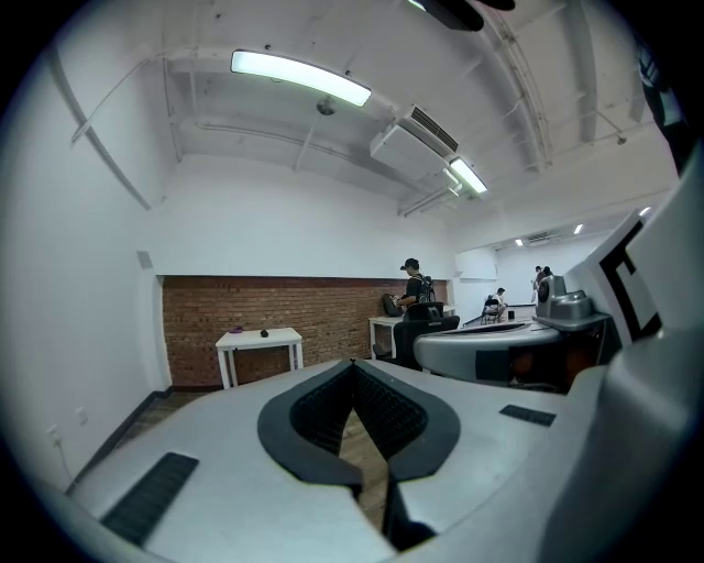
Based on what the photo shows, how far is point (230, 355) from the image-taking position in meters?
1.66

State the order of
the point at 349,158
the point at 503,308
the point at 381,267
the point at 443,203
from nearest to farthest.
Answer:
the point at 349,158, the point at 381,267, the point at 443,203, the point at 503,308

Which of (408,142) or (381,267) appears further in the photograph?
(381,267)

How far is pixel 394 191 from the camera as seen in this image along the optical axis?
3114mm

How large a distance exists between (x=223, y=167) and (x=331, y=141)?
1582mm

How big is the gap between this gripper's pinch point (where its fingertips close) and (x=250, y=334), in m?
2.01

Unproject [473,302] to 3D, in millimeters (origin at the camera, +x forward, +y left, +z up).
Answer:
(4606, -3869, -732)

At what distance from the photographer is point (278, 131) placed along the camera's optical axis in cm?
166.3

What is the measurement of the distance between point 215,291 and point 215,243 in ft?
1.91

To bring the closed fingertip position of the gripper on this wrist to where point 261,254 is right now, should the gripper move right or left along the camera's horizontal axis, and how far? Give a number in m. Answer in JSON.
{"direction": "left", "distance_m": 1.136}

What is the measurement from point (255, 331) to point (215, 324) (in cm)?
51.3

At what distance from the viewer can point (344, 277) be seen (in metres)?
2.48

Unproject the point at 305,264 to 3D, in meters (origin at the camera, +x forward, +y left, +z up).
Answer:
(2.183, 0.633, 0.211)

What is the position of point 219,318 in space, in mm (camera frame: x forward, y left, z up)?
(1667, 1598, -462)

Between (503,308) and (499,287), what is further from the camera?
(499,287)

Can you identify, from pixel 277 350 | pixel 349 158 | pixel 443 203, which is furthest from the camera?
pixel 443 203

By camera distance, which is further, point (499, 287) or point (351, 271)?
point (499, 287)

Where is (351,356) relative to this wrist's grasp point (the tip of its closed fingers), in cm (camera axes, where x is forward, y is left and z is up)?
(239.4, 2.1, -117.0)

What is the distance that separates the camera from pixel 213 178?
1.62 metres

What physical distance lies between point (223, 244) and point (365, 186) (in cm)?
253.0

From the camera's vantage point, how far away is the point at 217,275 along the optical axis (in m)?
1.61

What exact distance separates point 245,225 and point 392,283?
2.59 metres

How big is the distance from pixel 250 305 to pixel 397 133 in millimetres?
2641

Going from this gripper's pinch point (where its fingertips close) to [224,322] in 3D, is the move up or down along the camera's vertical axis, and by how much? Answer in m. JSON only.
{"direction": "down", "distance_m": 0.464}

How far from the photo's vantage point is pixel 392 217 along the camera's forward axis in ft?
10.56

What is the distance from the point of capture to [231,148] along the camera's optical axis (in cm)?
163.1

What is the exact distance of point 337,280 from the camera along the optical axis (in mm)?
2555
